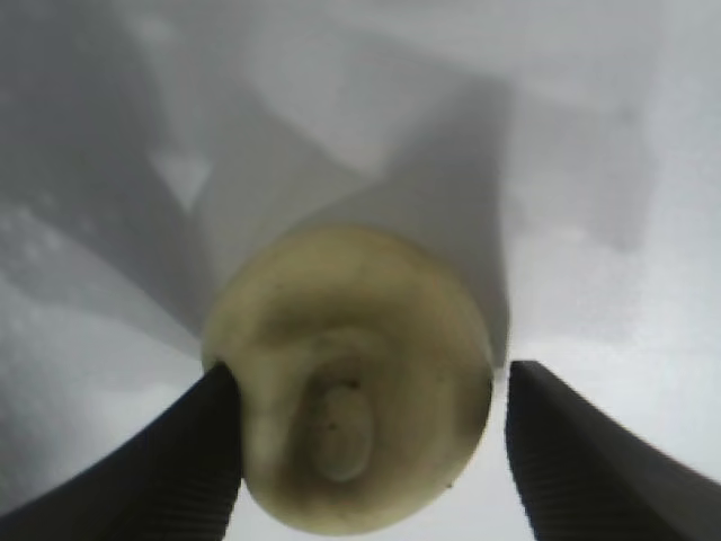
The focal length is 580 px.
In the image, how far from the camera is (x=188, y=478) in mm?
91

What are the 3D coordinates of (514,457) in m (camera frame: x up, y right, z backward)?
(-0.040, 0.030, -0.116)

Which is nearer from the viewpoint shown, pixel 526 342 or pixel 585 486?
pixel 585 486

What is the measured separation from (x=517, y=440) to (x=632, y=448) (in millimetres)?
31

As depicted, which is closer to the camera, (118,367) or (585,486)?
(585,486)

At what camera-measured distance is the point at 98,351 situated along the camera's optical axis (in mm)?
148

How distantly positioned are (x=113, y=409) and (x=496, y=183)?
0.12 m

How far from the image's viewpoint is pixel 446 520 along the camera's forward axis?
0.17 metres

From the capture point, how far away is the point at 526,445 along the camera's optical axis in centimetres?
10.7

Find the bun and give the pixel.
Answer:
[350, 378]

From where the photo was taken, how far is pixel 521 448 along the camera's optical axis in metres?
0.11

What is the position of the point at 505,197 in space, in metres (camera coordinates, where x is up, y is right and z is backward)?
(0.014, 0.032, -0.130)

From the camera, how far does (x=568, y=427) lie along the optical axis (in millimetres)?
90

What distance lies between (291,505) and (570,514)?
0.05 metres

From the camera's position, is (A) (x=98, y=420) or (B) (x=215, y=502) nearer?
(B) (x=215, y=502)

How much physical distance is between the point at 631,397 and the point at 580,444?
0.07 metres

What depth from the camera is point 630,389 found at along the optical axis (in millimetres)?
147

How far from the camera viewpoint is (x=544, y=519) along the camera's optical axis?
0.328 feet
